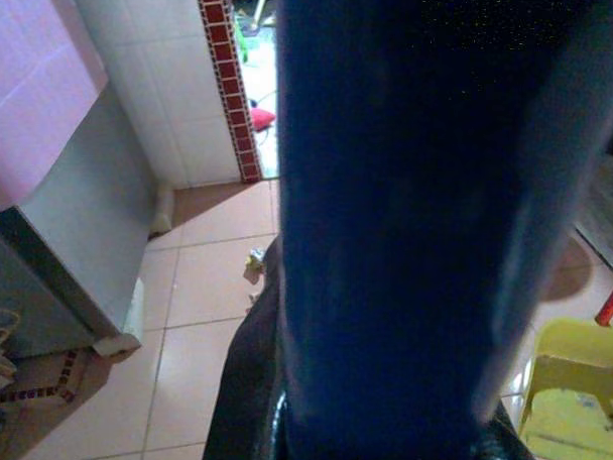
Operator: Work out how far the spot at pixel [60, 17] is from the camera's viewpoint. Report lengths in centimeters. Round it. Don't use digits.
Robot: eighty-three centimetres
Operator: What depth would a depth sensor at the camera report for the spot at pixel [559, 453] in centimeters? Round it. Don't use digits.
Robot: seventy-two centimetres
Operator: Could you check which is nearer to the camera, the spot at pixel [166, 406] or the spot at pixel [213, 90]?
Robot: the spot at pixel [166, 406]
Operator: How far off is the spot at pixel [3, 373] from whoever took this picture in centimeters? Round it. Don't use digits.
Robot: seventy-six centimetres
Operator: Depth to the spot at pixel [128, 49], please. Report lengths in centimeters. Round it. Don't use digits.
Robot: one hundred four centimetres
